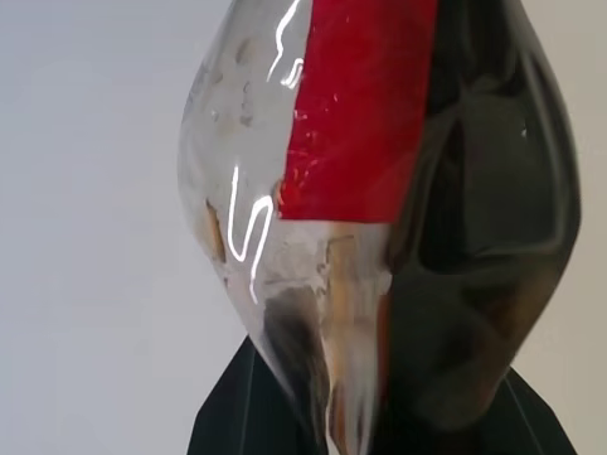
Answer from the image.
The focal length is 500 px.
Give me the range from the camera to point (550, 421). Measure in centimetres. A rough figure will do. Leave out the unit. 7
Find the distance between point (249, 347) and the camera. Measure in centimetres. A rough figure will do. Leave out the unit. 8
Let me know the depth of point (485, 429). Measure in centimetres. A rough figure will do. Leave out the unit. 7
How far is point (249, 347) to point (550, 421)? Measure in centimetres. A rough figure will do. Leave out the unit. 4
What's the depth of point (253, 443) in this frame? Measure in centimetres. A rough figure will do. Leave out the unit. 6
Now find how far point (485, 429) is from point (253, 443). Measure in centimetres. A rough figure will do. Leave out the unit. 3
